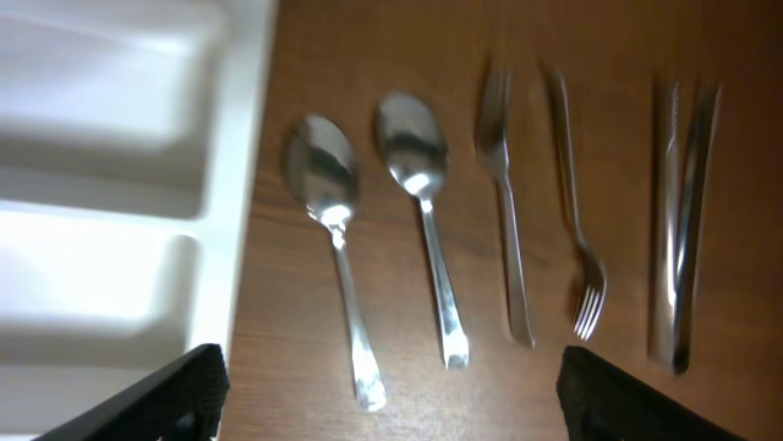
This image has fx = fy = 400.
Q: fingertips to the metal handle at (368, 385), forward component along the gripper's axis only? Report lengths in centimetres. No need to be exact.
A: The metal handle at (368, 385): 12cm.
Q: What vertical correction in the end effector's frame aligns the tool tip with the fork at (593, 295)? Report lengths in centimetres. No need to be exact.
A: Go 11cm down.
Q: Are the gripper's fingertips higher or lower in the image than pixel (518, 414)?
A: In the image, the gripper's fingertips appear higher than pixel (518, 414).
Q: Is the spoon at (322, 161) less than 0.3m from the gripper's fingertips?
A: Yes
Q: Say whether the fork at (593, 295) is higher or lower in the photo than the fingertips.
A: The fork at (593, 295) is higher in the photo.
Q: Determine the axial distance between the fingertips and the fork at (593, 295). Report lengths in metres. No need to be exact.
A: That'd be 0.18m.
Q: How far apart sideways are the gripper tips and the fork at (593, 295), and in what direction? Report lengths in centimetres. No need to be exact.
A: Approximately 15cm right.
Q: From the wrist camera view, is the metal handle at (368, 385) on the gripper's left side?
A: Yes
